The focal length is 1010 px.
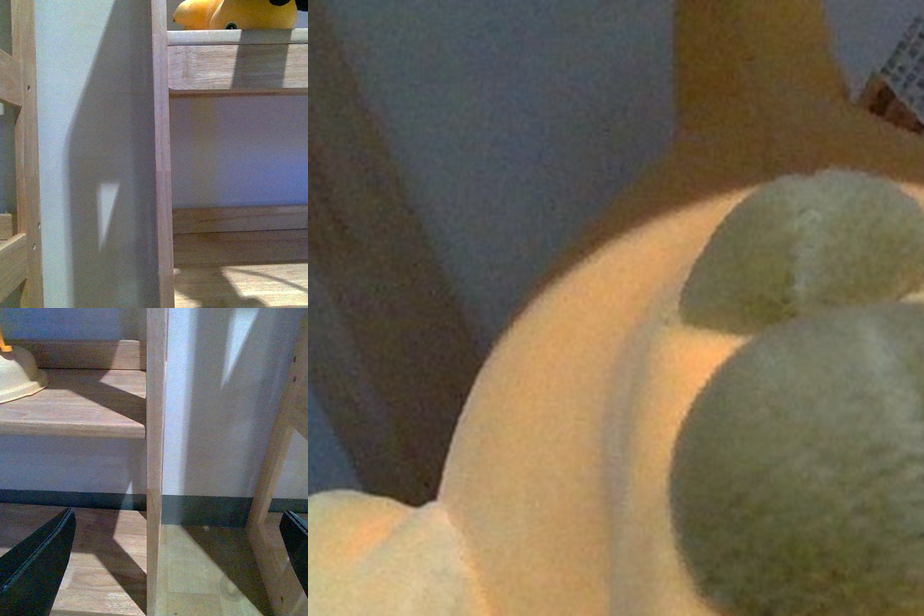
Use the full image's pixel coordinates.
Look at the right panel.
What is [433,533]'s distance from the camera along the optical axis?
124 mm

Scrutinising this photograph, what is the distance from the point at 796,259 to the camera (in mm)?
72

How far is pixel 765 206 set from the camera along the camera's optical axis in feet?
0.252

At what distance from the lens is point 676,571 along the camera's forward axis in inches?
2.48

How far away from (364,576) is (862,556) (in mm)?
85

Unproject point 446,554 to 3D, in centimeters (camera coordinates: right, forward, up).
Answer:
(-2.0, 12.1, -2.9)

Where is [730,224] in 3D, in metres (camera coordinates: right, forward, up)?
(0.009, 0.079, 0.006)

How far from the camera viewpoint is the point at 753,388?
0.060 metres

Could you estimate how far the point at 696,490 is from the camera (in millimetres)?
61

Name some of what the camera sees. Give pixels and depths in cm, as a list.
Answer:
- plush [876,474]: 5.5 cm

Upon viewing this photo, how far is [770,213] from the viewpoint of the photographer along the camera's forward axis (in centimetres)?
7.6

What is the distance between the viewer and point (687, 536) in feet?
0.203
